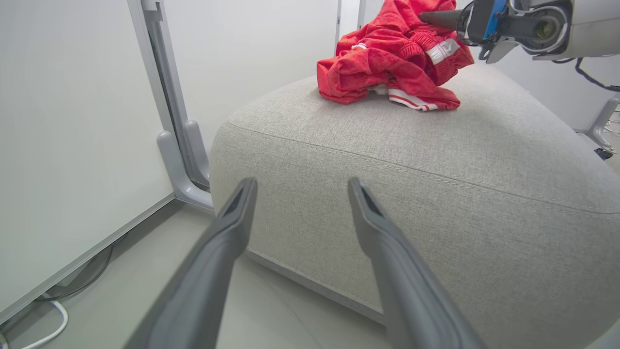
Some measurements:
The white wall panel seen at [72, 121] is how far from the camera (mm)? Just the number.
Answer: 389
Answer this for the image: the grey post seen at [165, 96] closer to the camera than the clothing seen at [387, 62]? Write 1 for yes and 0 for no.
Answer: 0
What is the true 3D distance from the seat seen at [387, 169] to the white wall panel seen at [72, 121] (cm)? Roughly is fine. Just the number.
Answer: 52
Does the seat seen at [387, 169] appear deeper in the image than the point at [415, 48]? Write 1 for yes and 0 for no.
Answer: 0
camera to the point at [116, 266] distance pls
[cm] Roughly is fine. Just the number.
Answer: 52
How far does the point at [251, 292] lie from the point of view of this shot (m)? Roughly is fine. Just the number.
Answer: 0.48
